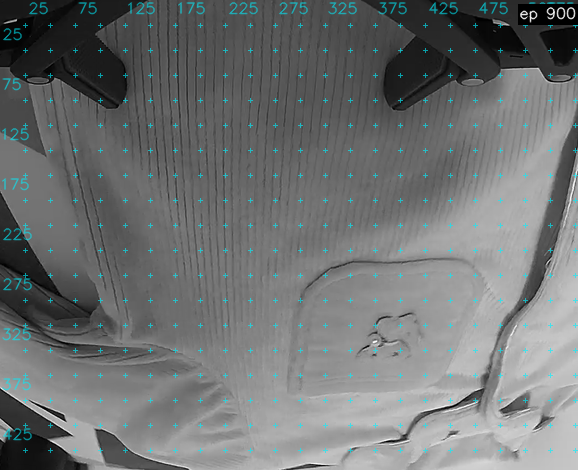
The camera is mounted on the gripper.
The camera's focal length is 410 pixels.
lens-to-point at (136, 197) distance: 17.2 cm
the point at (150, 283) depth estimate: 20.4 cm
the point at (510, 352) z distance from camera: 26.4 cm
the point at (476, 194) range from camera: 17.4 cm
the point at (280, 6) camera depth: 12.7 cm
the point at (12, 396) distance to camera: 32.1 cm
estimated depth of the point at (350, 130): 15.6 cm
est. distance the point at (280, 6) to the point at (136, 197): 10.1 cm
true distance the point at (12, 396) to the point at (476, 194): 43.3 cm
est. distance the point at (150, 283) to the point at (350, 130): 12.6 cm
